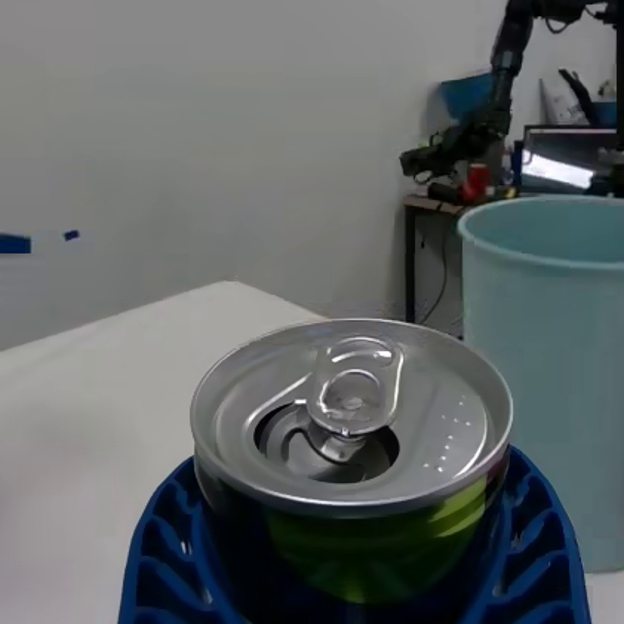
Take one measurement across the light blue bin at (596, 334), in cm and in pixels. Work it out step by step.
True size ≈ 26.2 cm
Edges: (585, 197), (585, 565)
Size in pixels = 565 − 197 = 368 px
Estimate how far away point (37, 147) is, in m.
1.190
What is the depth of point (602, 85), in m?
2.797
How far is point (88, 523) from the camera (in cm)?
44.6
